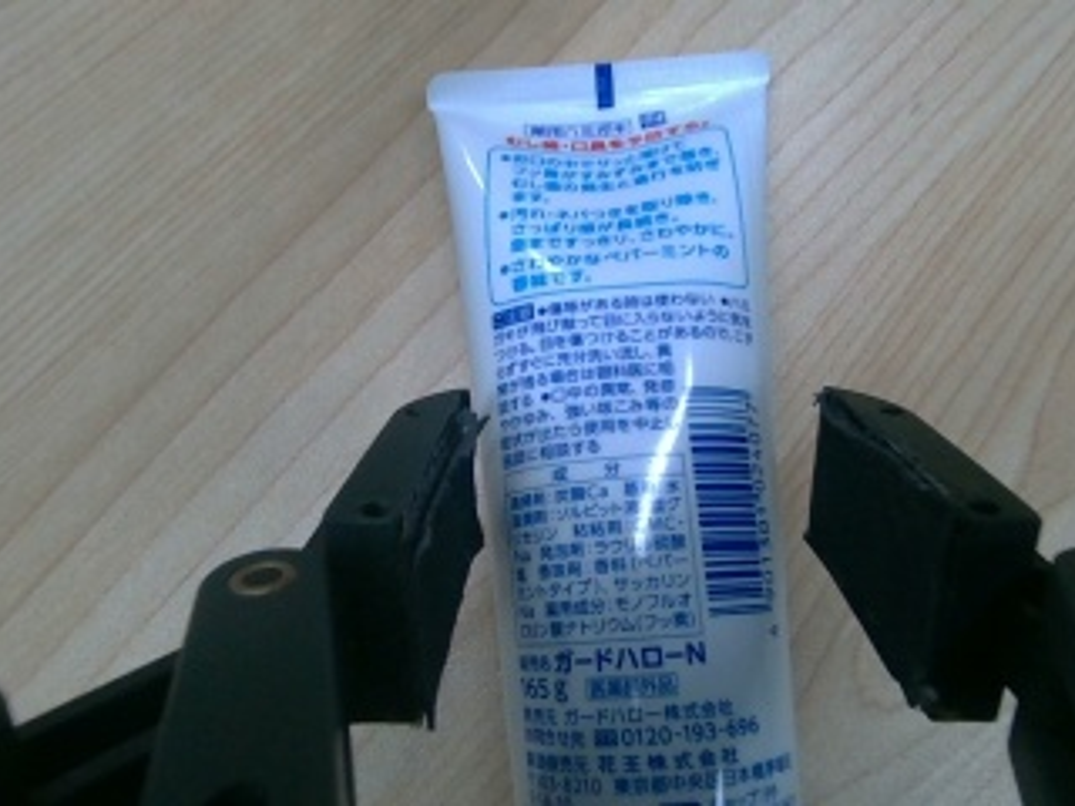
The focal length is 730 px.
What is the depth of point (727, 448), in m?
0.103
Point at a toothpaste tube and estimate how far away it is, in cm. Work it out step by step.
Location: (623, 418)
Endpoints: (479, 440), (761, 428)
Span in the image = sqrt((761 - 479)^2 + (440 - 428)^2) = 282 px
Actual span ≈ 4.1 cm
Distance = focal length * actual span / span in the image = 730 * 4.1 / 282 = 10.6 cm
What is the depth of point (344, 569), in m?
0.070
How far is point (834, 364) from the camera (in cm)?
13.1
